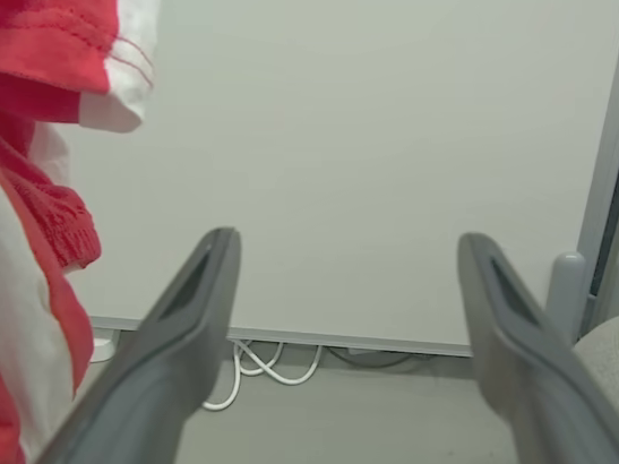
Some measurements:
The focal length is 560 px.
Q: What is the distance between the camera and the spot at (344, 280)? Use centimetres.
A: 76.0 centimetres.
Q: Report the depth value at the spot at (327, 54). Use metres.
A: That's 0.628 metres.
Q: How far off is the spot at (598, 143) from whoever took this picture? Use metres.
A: Somewhere near 0.617 metres.
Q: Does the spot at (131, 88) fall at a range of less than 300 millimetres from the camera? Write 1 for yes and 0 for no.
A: 1
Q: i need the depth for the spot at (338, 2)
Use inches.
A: Around 23.6 inches.
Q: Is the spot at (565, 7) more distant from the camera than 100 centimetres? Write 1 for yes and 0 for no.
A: 0
